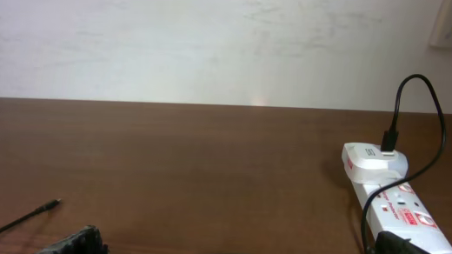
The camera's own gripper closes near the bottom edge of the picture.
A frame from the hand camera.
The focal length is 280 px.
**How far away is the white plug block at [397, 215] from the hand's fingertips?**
275 millimetres

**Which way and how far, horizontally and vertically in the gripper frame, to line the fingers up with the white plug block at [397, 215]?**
170 millimetres right, 131 millimetres down

